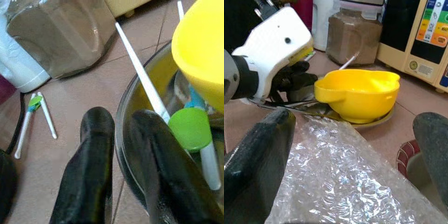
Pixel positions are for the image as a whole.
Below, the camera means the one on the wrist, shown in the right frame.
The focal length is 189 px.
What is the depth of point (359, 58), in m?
0.462
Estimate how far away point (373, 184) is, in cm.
14.6
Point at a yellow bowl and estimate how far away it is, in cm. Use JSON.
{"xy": [358, 95], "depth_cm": 22.3}
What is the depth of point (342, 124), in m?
0.200
